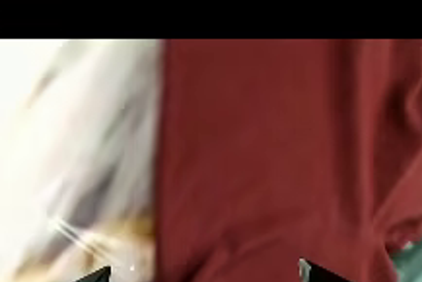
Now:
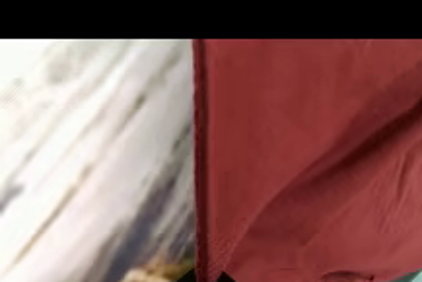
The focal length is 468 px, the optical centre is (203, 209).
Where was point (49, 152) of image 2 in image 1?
out of view
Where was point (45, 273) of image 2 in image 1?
out of view
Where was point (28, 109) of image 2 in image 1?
out of view
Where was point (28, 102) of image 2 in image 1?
out of view
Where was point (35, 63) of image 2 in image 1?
out of view
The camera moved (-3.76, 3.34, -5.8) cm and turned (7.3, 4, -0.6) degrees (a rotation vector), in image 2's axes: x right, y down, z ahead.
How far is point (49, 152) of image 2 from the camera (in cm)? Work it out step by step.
In image 1: out of view, so can't triangulate
Depth ≈ 20.1 cm
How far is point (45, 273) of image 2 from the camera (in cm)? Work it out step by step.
In image 1: out of view, so can't triangulate
Depth ≈ 21.4 cm
